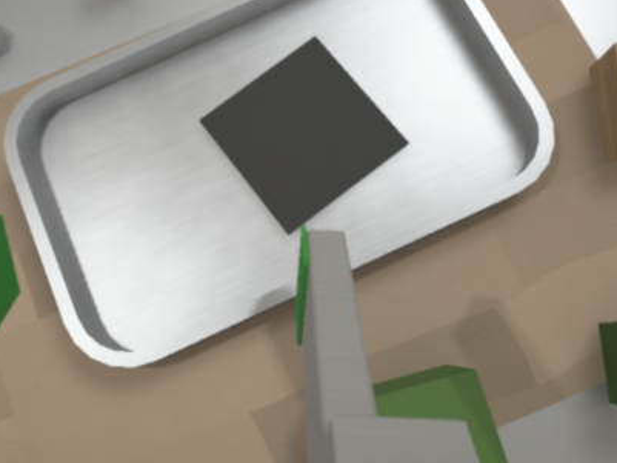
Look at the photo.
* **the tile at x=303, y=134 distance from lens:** 10.9 inches
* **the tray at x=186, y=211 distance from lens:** 10.8 inches
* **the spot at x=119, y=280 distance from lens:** 10.5 inches
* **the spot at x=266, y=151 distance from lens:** 10.9 inches
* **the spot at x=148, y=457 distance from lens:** 10.1 inches
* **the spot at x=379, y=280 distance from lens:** 10.7 inches
